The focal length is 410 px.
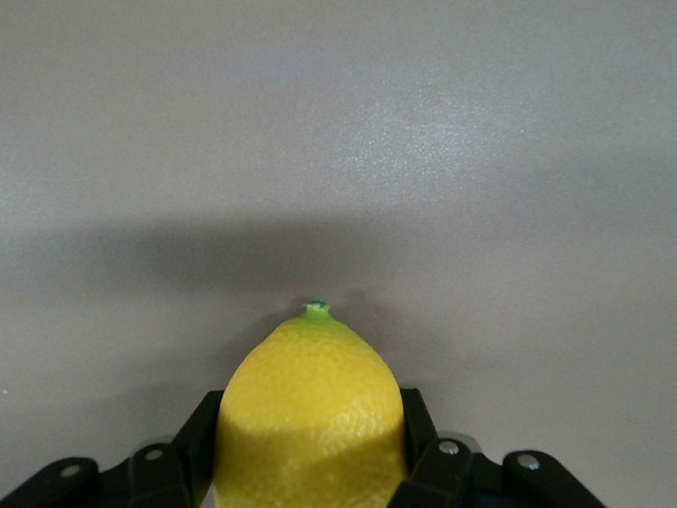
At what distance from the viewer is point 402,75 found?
0.480ft

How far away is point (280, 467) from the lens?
11.1 cm

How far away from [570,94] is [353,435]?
140 millimetres

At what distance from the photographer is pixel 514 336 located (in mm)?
161

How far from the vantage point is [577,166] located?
0.152 m

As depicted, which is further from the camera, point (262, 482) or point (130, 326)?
point (130, 326)

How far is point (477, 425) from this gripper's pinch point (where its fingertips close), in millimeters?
67

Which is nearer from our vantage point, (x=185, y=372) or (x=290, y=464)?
(x=290, y=464)

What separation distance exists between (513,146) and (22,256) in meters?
0.188

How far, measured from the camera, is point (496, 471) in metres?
0.108

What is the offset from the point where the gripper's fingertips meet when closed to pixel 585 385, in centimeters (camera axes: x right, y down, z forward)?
(11.0, -0.7, 0.0)

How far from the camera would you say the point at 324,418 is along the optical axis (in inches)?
4.54

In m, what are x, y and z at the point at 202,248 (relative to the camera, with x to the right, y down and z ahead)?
(-0.052, -0.003, 0.153)

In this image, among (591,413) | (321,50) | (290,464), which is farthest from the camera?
(591,413)

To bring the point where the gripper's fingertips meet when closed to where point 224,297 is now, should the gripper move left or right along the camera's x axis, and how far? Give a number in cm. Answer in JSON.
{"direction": "left", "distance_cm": 3.4}

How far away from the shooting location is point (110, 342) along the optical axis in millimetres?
158

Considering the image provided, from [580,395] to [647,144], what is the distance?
101 mm

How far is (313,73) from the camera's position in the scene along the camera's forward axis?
0.146 meters

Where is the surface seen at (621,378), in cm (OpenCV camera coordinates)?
(11.3, 5.0, 16.4)

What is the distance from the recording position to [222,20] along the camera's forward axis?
0.468 feet

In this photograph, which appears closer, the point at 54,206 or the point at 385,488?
the point at 385,488

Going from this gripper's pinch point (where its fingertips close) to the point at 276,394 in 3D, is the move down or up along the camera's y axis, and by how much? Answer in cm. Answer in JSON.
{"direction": "up", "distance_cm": 1.9}

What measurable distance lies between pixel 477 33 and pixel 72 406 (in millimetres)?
209

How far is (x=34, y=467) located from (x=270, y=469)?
0.398 feet

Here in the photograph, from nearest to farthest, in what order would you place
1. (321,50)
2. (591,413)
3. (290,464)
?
1. (290,464)
2. (321,50)
3. (591,413)

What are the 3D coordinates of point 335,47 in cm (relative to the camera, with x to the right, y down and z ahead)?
(-0.2, -7.4, 14.4)
